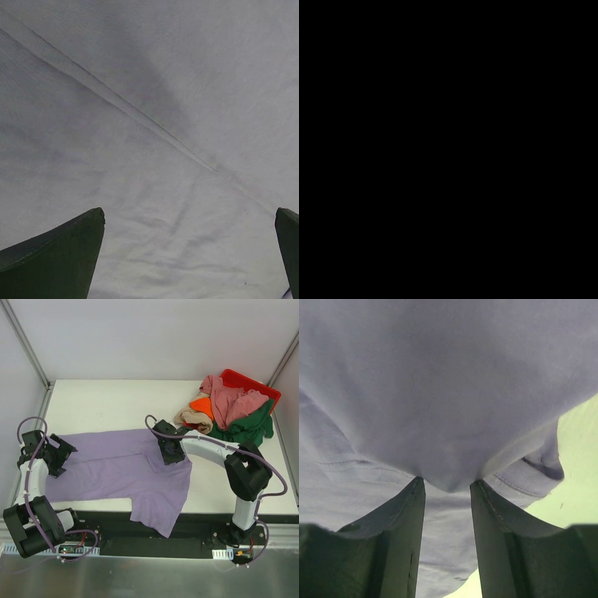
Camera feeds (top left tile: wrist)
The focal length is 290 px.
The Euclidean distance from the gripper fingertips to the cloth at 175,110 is 7.9 cm.
